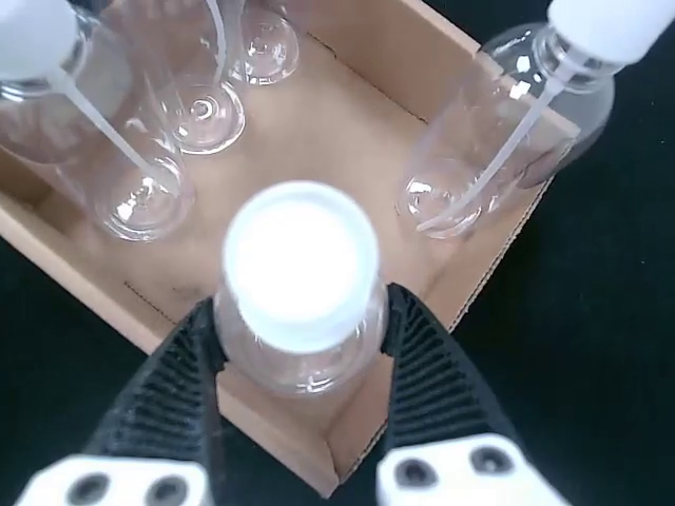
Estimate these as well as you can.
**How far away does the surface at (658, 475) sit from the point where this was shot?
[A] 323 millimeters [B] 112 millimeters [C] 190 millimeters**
C

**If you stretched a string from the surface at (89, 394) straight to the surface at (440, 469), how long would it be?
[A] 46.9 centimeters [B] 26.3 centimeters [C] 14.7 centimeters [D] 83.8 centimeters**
C

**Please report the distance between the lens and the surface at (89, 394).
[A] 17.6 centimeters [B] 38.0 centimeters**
A

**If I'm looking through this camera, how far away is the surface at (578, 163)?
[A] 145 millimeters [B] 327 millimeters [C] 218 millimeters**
C

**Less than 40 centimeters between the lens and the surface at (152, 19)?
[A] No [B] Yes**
B

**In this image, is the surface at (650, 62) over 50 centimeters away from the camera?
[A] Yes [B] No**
B

